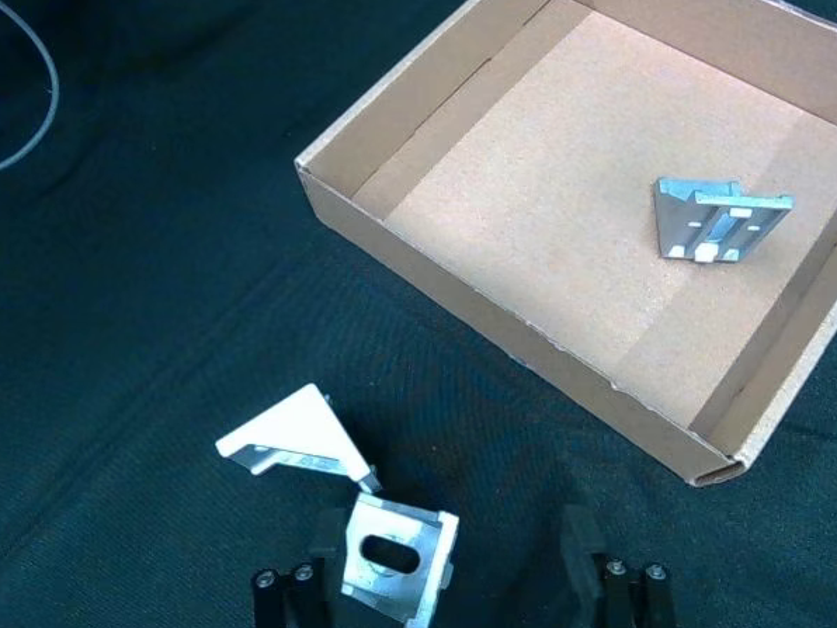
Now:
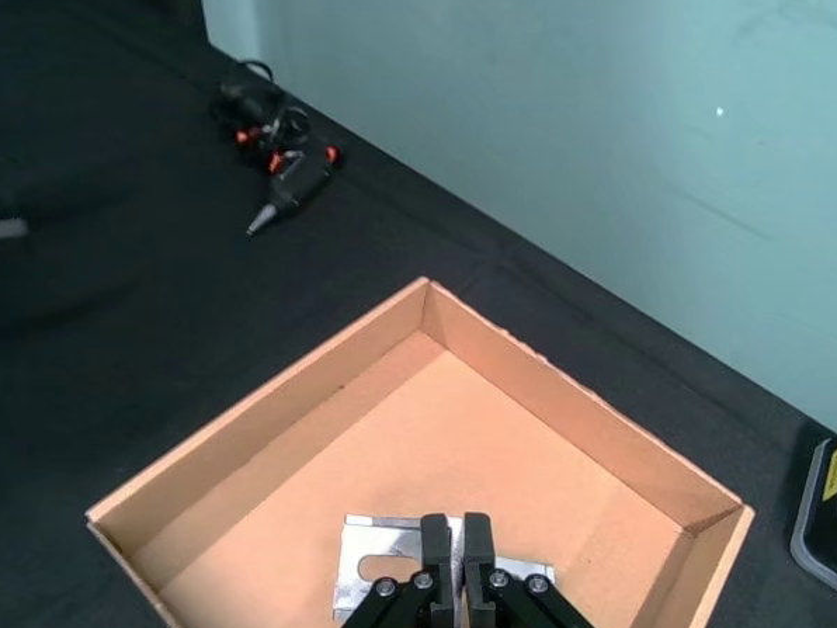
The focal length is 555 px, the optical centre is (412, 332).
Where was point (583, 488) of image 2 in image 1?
[761, 121]
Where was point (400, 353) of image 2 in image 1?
[545, 20]
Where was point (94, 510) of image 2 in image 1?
[301, 157]
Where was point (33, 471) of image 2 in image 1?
[225, 164]
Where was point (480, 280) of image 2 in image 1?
out of view
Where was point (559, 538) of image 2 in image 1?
[739, 167]
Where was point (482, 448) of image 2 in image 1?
[647, 97]
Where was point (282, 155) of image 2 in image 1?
out of view
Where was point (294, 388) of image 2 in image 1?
[452, 46]
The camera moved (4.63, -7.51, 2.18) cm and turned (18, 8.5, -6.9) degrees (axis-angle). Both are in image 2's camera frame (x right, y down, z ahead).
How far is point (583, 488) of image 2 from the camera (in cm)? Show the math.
Same point in image 1: (761, 121)
Lens distortion: small
With the camera's turn undone = (761, 121) rotated by (-18, -8.5, 6.9) degrees = (650, 346)
Shift in y = 346 − 488 = -142 px
Pixels from centre = 346 − 332 = 14 px
Depth = (focal length × move down − pixels from centre × move ahead) ÷ shift = (555 × (-7.51) − 14 × 2.18) ÷ (-142) = (-4168.05 − 30.52) ÷ (-142) = -4198.57 ÷ (-142) = 29.6 cm
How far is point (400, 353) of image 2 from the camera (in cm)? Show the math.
Same point in image 1: (545, 20)
Lens distortion: small
With the camera's turn undone = (545, 20) rotated by (-18, -8.5, 6.9) degrees = (472, 236)
Shift in y = 236 − 353 = -117 px
Pixels from centre = 236 − 332 = -96 px
Depth = (focal length × move down − pixels from centre × move ahead) ÷ shift = (555 × (-7.51) − (-96) × 2.18) ÷ (-117) = (-4168.05 − (-209.28)) ÷ (-117) = -3958.77 ÷ (-117) = 33.8 cm
